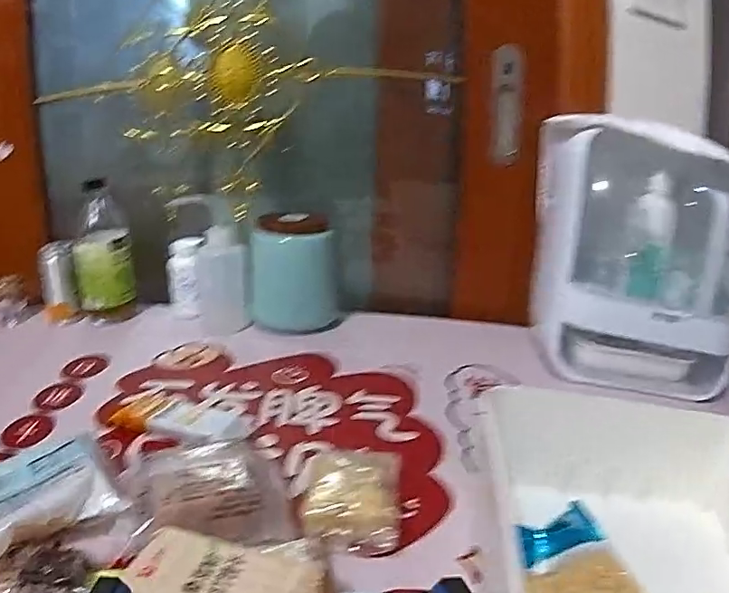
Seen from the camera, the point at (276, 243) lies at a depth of 64.6 cm.
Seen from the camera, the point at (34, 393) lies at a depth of 51.4 cm.
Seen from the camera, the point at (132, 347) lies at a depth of 62.7 cm.
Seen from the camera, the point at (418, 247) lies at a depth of 78.5 cm.
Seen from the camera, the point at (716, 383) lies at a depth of 58.4 cm.
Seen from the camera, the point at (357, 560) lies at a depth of 33.4 cm.
